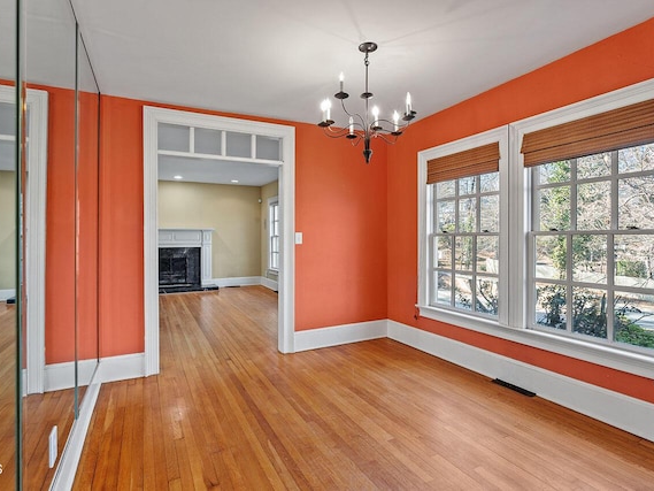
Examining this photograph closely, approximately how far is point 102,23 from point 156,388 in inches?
110

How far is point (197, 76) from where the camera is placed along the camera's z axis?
3.05 m

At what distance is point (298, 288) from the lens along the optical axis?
4248 mm

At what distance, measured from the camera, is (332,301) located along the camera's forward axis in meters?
4.47

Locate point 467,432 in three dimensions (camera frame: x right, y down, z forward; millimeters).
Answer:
(945, 1260, 2444)

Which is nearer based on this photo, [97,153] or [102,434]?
[102,434]

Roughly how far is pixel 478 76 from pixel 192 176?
671cm

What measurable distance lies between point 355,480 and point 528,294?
6.96 ft

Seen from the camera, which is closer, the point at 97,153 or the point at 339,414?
the point at 339,414

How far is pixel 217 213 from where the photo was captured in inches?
364

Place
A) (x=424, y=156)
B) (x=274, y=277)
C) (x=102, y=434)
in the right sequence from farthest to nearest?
(x=274, y=277), (x=424, y=156), (x=102, y=434)

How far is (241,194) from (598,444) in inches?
338

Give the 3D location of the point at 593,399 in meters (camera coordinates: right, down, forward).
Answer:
(1.91, 1.10, 2.59)

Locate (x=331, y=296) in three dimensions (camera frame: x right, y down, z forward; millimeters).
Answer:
(59, 618, 4465)

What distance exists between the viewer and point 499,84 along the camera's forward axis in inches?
128

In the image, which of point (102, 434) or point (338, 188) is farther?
point (338, 188)

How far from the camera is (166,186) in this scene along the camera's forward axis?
877 cm

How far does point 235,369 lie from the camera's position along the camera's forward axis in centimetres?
364

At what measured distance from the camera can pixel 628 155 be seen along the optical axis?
8.20ft

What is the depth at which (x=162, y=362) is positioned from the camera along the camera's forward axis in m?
3.81

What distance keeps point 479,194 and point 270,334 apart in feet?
10.3

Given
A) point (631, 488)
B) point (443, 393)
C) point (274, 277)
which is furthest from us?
point (274, 277)

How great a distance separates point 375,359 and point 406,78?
278 cm
